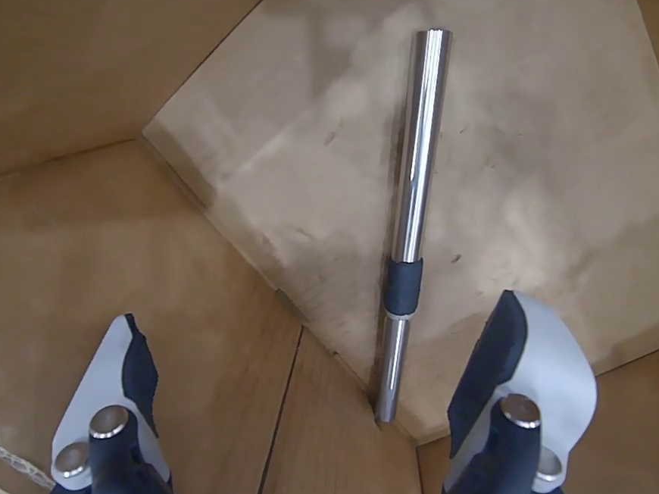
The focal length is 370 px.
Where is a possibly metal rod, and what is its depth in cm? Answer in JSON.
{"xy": [431, 45], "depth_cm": 15.3}
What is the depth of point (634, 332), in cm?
22.9
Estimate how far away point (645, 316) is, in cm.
22.2
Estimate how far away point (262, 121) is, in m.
0.187
